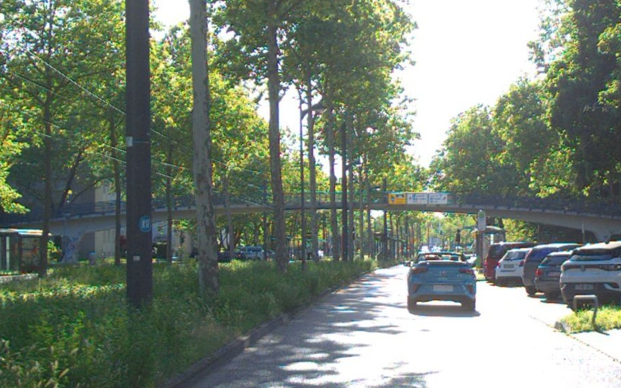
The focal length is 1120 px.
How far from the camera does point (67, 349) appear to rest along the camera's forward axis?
8.31m

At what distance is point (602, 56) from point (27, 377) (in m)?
35.1

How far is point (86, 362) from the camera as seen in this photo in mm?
8251

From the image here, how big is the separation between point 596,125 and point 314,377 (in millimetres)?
34983

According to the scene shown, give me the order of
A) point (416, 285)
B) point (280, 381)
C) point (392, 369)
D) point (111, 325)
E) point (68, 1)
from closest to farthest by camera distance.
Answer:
point (111, 325), point (280, 381), point (392, 369), point (416, 285), point (68, 1)

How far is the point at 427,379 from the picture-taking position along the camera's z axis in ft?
42.8

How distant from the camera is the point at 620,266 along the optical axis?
2477 centimetres

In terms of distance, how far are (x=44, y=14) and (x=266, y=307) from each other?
32001mm

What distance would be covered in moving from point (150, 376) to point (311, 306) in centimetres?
1913

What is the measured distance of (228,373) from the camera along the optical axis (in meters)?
13.7

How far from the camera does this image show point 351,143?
71.3 meters

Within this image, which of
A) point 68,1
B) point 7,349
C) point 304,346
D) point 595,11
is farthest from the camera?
point 68,1

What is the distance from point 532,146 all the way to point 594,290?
38.7 metres

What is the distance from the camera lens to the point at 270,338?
61.7 ft

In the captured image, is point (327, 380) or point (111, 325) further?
point (327, 380)

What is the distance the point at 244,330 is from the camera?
17.9 m

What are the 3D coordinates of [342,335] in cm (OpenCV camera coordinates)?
(58, 238, 1969)

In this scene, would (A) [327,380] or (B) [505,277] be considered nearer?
(A) [327,380]

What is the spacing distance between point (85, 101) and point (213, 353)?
43023 mm

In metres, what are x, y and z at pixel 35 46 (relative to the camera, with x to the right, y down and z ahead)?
(-10.54, -5.40, 44.49)

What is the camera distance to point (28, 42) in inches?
1749

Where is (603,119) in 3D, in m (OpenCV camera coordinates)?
(10.62, -2.59, 39.87)
